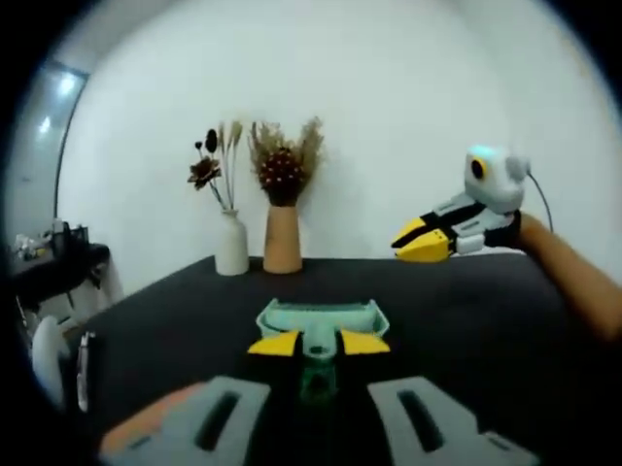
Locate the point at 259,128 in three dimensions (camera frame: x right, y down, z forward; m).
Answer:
(-0.158, -0.276, 0.460)

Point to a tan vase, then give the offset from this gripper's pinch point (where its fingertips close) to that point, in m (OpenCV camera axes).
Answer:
[282,241], offset (-0.076, -0.039, 0.286)

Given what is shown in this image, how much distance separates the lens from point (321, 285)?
358 millimetres

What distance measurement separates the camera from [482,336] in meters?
0.162

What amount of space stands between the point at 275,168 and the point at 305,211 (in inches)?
7.76

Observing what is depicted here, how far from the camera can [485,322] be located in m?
0.187

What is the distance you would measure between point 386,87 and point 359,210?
41.1 cm

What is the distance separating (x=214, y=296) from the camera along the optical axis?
285 mm

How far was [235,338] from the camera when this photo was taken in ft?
0.615

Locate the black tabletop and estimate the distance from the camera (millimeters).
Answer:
(466,320), 202 millimeters

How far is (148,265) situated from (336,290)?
72.7 cm

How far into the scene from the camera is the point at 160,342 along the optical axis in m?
0.146

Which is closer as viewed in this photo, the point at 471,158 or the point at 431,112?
the point at 471,158

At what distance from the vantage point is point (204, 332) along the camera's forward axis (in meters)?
0.187

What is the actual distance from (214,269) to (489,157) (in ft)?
1.729

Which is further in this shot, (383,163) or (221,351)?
(383,163)

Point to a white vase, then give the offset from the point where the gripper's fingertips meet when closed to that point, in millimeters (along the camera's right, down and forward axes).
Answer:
(231, 248), offset (-179, -25, 264)

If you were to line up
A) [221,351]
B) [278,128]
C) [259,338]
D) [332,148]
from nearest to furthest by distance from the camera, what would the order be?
[221,351], [259,338], [278,128], [332,148]

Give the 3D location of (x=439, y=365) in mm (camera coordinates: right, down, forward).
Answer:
(110, 121, 137)

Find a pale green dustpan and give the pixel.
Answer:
(321, 316)

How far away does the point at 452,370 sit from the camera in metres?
0.126
